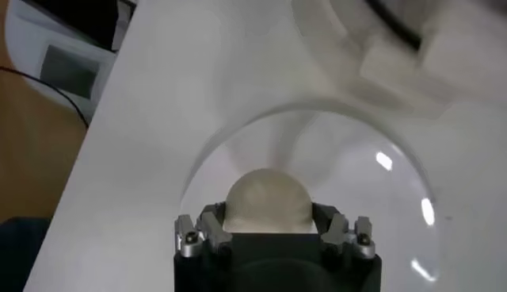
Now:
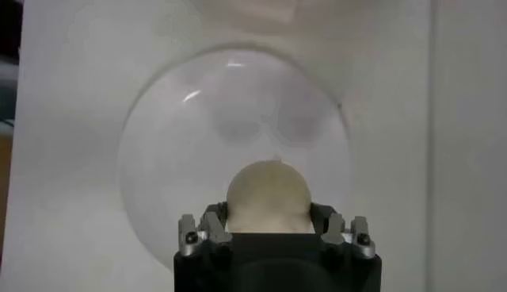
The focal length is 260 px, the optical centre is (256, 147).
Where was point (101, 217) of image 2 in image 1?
[141, 254]
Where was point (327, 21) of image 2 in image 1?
[433, 111]
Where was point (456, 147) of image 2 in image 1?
out of view
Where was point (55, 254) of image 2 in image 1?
[83, 279]
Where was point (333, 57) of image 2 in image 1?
[430, 151]
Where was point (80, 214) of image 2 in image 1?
[121, 245]
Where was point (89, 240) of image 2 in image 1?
[122, 276]
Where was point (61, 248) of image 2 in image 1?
[91, 275]
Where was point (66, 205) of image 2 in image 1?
[110, 231]
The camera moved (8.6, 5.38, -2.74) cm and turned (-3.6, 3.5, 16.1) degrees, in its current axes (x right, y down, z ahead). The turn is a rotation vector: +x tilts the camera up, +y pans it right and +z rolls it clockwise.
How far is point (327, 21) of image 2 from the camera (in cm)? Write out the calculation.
Match in image 1: (433, 111)
Lens distortion: small
With the camera's turn undone = (433, 111) rotated by (3.6, -3.5, -16.1) degrees = (395, 51)
Parallax in x = 395 - 327 = 68 px
Pixels from centre = 395 - 256 = 139 px
Depth = (focal length * move right - pixels from centre * move ahead) / parallax = (260 * 8.6 - 139 * (-2.74)) / 68 = (2236 - (-380.86)) / 68 = 2616.86 / 68 = 38.5 cm
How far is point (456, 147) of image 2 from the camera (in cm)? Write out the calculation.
Match in image 1: out of view, so can't triangulate
Estimated depth ≈ 40.0 cm
